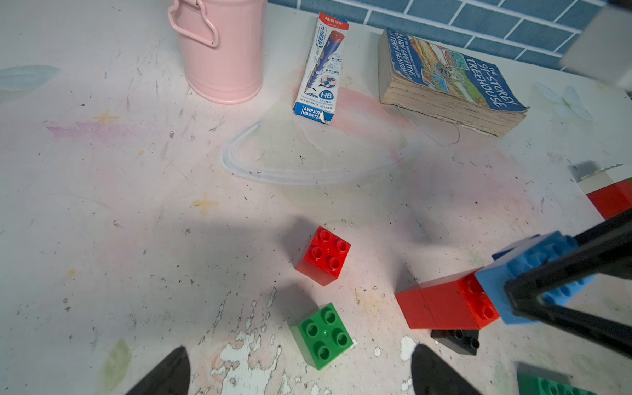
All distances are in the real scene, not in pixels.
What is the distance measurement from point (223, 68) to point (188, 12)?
5.0 centimetres

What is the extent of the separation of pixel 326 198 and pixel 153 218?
17.2cm

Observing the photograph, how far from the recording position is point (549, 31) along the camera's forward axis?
512mm

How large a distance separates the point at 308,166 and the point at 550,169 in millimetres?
382

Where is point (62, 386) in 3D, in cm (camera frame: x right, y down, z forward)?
(-17.8, 12.4, 14.6)

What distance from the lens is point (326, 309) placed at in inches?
6.94

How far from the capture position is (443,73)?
371mm

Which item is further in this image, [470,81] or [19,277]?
[470,81]

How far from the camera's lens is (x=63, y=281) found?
17.2cm

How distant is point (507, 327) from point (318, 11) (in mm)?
514

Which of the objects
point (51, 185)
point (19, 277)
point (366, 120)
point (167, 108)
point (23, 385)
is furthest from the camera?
point (366, 120)

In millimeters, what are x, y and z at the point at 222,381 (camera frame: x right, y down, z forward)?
(-73, 134, 172)

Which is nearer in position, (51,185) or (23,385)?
(23,385)

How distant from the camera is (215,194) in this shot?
0.235 m

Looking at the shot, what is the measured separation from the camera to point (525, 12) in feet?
1.580

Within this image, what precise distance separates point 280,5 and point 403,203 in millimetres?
384

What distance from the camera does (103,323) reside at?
6.60 inches

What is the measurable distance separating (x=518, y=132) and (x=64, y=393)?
60.7 centimetres

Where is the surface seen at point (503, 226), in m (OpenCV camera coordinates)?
(0.235, 0.035, 0.315)

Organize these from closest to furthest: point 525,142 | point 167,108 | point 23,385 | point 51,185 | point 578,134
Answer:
point 23,385
point 51,185
point 167,108
point 525,142
point 578,134

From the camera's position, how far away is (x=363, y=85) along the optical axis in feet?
1.193

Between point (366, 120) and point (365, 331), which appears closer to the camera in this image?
point (365, 331)

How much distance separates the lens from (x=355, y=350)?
20.7 cm
